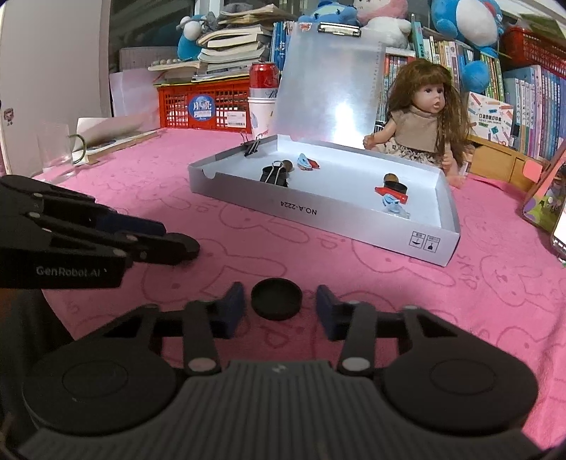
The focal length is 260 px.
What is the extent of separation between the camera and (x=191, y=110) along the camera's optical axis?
71.1 cm

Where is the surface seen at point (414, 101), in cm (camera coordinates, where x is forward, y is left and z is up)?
(41.2, -25.4, 23.6)

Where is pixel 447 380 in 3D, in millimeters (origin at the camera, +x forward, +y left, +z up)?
(44, -39, -36)

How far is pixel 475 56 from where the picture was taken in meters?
0.392

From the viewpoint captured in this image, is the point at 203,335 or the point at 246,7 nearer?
the point at 203,335

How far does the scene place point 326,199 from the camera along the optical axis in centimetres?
23.6

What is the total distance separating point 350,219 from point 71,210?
0.756ft

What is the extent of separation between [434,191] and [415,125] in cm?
15.9

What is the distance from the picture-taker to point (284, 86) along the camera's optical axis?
538 mm

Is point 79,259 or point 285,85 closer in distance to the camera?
point 79,259

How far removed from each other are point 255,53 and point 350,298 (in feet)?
1.992

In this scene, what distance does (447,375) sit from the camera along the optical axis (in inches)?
1.79

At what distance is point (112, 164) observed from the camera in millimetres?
438

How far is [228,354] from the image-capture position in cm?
13.8

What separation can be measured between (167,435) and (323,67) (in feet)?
2.064

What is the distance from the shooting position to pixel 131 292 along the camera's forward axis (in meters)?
0.172

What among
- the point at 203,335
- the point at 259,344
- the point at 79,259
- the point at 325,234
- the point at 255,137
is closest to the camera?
the point at 203,335

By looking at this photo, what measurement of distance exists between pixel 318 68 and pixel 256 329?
0.561m

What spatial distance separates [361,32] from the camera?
46.2 centimetres

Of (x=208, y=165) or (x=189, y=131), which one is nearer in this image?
(x=208, y=165)

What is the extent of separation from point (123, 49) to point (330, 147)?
709 millimetres

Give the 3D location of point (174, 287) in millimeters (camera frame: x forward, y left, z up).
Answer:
(181, 78, -46)

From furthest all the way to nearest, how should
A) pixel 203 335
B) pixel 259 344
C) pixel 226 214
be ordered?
pixel 226 214
pixel 259 344
pixel 203 335
